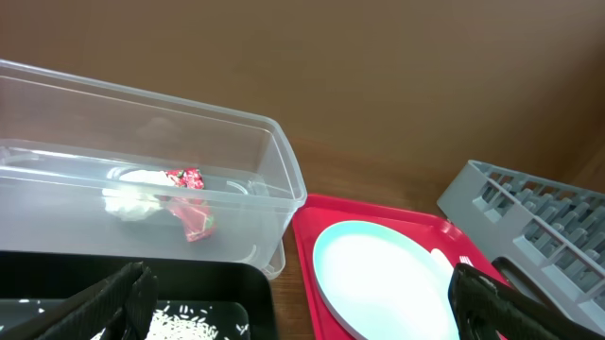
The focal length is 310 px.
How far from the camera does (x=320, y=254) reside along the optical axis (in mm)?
355

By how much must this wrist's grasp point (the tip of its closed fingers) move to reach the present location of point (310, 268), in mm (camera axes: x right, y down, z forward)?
(9, 75, 247)

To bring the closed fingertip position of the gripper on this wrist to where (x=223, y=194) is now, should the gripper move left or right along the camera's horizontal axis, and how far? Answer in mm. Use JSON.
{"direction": "left", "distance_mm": 61}

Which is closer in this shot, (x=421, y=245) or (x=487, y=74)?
(x=421, y=245)

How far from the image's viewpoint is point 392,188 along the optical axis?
1.941ft

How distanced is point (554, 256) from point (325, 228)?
0.295 meters

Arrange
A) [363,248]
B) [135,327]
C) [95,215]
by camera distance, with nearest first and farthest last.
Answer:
[135,327]
[95,215]
[363,248]

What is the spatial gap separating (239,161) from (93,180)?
22.6 centimetres

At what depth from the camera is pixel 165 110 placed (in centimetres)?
36.5

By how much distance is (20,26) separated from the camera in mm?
452

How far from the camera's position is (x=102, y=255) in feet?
0.736

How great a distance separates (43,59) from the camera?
0.479 meters

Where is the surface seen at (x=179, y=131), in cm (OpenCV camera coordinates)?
(-15.6, -4.9, 38.4)

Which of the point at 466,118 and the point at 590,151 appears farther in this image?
the point at 590,151

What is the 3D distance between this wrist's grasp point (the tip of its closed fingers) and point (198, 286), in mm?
198

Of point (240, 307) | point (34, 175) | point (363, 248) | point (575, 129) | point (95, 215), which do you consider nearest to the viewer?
point (34, 175)

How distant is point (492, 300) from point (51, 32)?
0.628 m

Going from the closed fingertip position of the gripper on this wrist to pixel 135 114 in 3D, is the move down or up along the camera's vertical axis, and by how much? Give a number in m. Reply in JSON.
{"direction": "up", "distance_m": 0.100}

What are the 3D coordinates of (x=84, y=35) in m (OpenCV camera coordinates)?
(-0.340, -0.211, 0.472)

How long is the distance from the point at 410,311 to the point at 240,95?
44.4 cm

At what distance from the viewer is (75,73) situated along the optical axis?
497 mm

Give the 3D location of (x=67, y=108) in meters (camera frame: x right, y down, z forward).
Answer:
(-0.263, -0.070, 0.338)

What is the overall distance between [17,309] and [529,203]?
2.512 feet

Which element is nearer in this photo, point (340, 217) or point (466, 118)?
point (340, 217)

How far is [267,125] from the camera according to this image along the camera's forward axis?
397 mm

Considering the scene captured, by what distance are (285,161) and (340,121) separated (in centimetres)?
33.9

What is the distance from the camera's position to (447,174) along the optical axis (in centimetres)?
76.2
